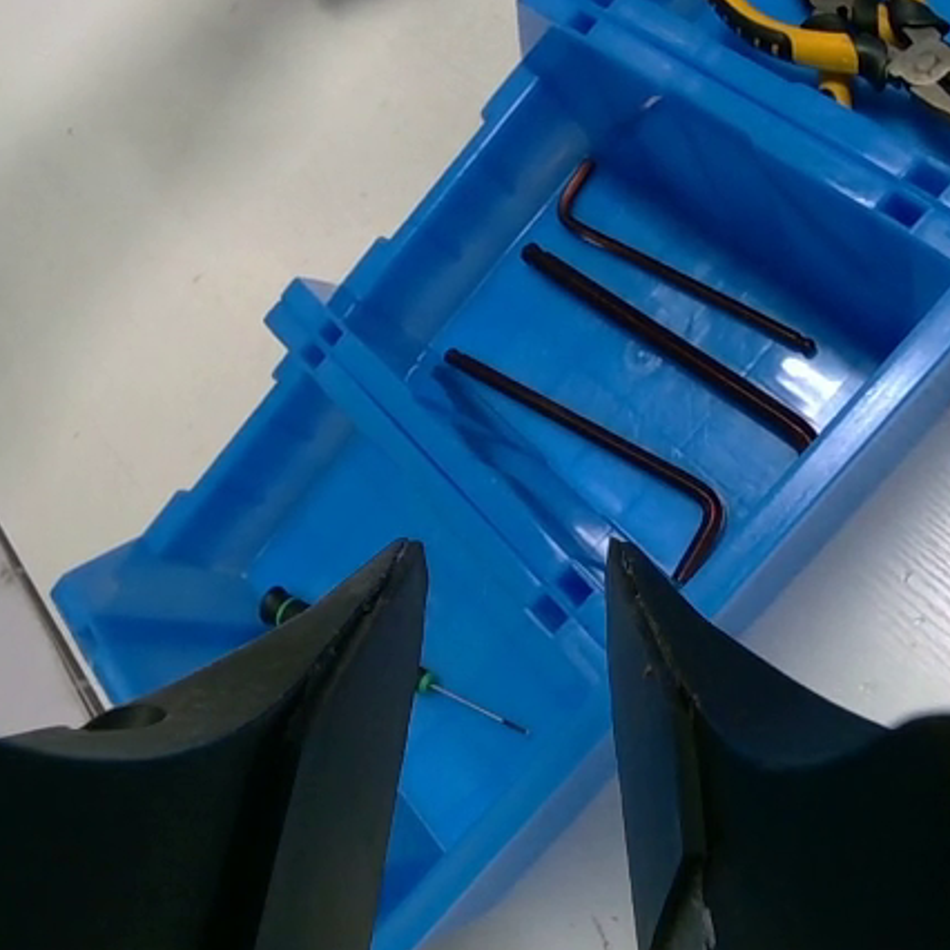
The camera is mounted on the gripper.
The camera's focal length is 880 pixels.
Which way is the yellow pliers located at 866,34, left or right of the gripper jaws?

Right, judging by the image.

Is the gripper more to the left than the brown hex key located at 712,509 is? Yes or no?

Yes.

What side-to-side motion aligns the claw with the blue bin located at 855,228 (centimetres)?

Around 9.7 cm to the right.

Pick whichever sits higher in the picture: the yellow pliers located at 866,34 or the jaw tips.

In the picture, the yellow pliers located at 866,34 appears higher than the jaw tips.

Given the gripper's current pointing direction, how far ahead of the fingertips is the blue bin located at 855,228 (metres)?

Roughly 0.141 m.

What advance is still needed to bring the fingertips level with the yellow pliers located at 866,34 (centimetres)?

28.1 cm in the pointing direction.

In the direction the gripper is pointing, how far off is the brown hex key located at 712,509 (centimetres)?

It's 12.6 cm.

